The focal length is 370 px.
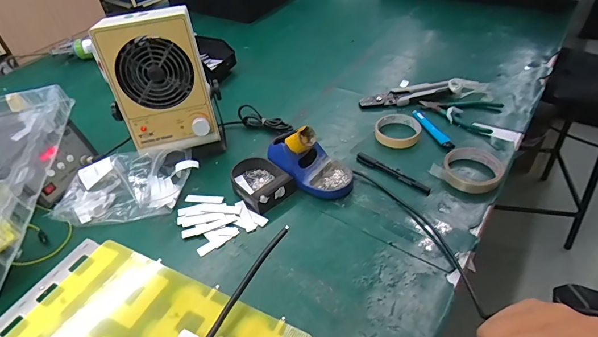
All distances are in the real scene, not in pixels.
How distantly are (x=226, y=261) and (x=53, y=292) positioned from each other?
0.710 feet

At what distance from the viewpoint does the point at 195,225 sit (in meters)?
0.559

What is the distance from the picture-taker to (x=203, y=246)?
530 millimetres

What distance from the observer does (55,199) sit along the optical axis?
0.618 meters

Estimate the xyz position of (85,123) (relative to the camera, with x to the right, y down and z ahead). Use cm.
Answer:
(-53.8, -11.4, 92.2)

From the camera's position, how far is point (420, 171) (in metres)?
0.599

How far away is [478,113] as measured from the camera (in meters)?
0.701

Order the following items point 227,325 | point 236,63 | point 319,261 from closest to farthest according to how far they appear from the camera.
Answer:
point 227,325, point 319,261, point 236,63

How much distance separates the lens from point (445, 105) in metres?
0.721

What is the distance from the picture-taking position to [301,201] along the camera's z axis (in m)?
0.579

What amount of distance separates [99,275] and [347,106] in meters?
0.544

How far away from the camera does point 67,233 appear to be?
0.575 meters

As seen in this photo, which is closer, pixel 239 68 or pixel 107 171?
pixel 107 171

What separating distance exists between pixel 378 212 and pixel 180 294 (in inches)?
12.79

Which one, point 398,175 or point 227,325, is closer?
point 227,325

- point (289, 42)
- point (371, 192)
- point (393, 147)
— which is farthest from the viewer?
point (289, 42)

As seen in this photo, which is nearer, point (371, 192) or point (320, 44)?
point (371, 192)

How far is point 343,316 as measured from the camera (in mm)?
437

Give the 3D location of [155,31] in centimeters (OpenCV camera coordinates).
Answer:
(-21.2, -20.1, 53.9)

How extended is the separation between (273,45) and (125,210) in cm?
58.0

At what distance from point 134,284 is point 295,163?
30.3 centimetres

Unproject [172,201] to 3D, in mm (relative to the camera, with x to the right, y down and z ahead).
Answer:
(-206, 53, 595)

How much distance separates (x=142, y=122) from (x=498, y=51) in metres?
0.816
